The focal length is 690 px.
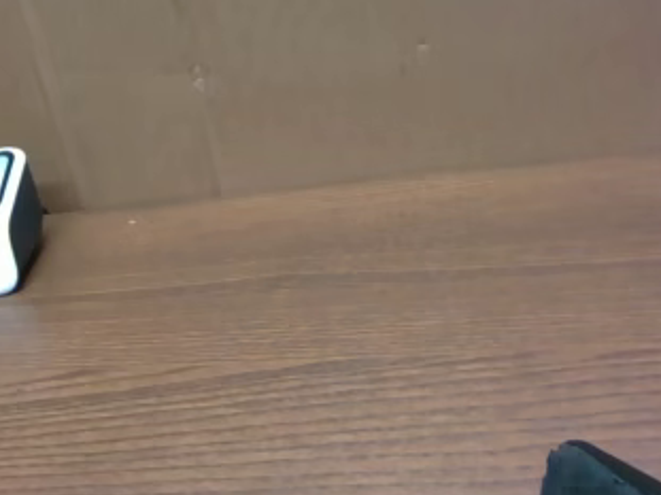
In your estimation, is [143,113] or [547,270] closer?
[547,270]

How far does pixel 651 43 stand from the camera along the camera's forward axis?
573 millimetres

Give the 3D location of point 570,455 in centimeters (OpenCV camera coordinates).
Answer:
(3.1, 2.7, 9.7)

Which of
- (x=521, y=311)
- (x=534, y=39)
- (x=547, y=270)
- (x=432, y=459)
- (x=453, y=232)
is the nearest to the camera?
(x=432, y=459)

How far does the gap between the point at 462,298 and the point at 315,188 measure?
8.93 inches

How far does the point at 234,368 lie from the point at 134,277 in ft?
0.52

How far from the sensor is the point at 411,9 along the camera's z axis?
1.862 feet

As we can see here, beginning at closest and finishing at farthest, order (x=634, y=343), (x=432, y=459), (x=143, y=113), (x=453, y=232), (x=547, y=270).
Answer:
(x=432, y=459), (x=634, y=343), (x=547, y=270), (x=453, y=232), (x=143, y=113)

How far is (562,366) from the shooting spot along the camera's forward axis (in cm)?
39.4

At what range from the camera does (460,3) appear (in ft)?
1.85

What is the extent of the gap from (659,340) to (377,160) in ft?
0.97

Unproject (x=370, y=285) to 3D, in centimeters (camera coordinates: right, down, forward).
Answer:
(2.5, 2.6, 48.5)

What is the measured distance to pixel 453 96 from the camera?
601 mm

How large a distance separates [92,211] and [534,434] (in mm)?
476

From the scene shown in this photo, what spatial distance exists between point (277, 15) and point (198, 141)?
0.452 feet

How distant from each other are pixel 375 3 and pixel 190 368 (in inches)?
13.07

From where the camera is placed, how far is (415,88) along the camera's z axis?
0.60 meters

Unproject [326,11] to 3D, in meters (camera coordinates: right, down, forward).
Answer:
(-0.005, -0.196, 0.571)

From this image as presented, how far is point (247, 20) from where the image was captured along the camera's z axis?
576 millimetres

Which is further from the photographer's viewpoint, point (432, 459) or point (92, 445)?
point (92, 445)

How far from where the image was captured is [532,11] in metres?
0.56

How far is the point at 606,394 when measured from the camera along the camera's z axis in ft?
1.22

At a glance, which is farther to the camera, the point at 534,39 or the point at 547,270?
the point at 534,39
